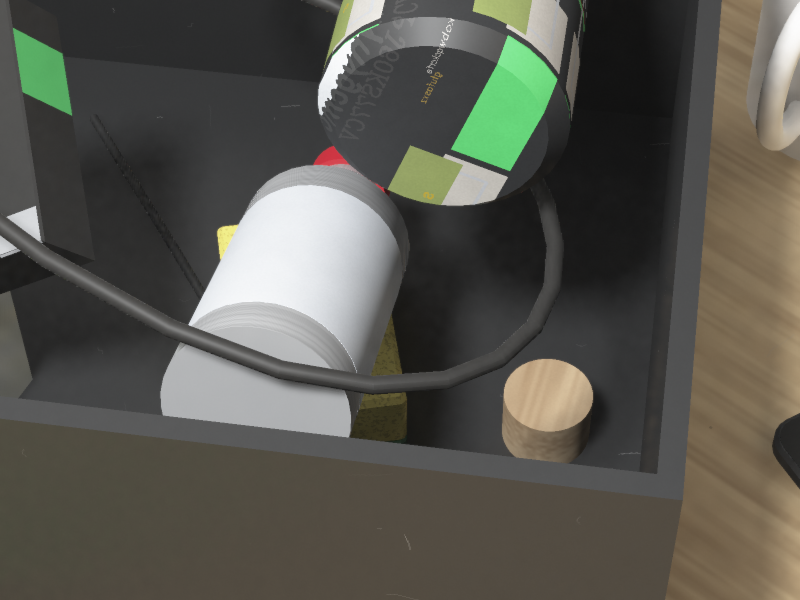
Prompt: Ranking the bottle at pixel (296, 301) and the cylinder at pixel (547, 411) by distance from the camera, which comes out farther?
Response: The cylinder

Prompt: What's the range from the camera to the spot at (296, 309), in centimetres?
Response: ~62.5 centimeters

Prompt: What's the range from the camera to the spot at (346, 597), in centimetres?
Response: ~60.1 centimeters

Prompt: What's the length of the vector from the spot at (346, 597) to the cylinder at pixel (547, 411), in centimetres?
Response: ~15.2 centimeters

